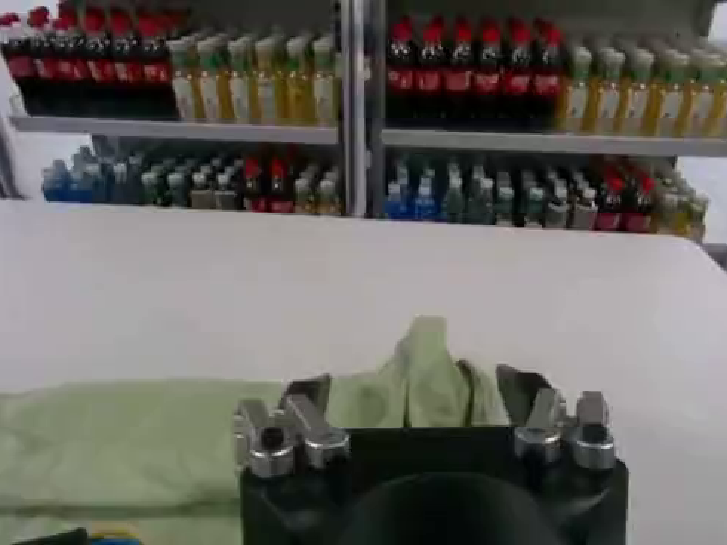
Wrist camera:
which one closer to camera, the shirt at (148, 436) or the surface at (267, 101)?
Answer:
The shirt at (148, 436)
